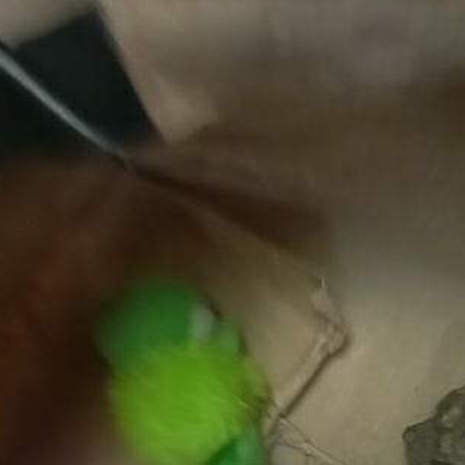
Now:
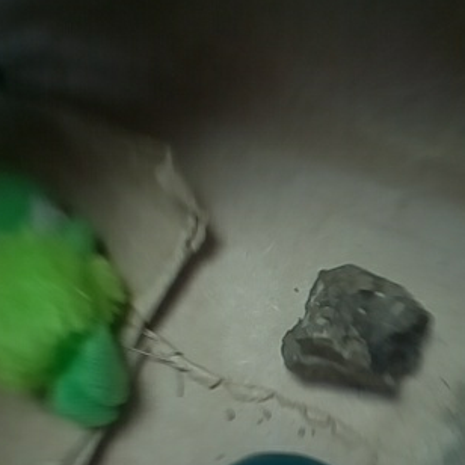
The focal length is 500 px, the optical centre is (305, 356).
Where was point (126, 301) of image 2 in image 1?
[268, 397]
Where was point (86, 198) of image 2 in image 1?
[225, 292]
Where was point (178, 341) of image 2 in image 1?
[307, 429]
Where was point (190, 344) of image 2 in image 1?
[318, 432]
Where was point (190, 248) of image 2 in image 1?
[327, 350]
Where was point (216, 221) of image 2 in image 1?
[349, 324]
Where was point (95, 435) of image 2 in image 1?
out of view
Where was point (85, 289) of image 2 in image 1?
[243, 398]
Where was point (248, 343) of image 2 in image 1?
[369, 436]
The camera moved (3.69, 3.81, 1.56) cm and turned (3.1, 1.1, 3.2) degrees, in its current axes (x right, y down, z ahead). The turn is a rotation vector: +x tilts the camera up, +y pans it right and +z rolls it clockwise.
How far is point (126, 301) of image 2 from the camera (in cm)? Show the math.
Same point in image 1: (268, 397)
Lens distortion: small
Corrected for the turn = (268, 397) rotated by (-3.1, -1.1, -3.2) degrees = (261, 427)
Shift in x = 261 − 126 = 135 px
Pixels from centre = 261 − 305 = -44 px
Depth = (focal length × move right − pixels from centre × move ahead) / shift = (500 × 3.69 − (-44) × 1.56) / 135 = (1845 − (-68.64)) / 135 = 1913.64 / 135 = 14.2 cm
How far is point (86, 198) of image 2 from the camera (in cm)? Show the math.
Same point in image 1: (225, 292)
Lens distortion: small
Corrected for the turn = (225, 292) rotated by (-3.1, -1.1, -3.2) degrees = (213, 324)
Shift in x = 213 − 86 = 127 px
Pixels from centre = 213 − 305 = -92 px
Depth = (focal length × move right − pixels from centre × move ahead) / shift = (500 × 3.69 − (-92) × 1.56) / 127 = (1845 − (-143.52)) / 127 = 1988.52 / 127 = 15.7 cm
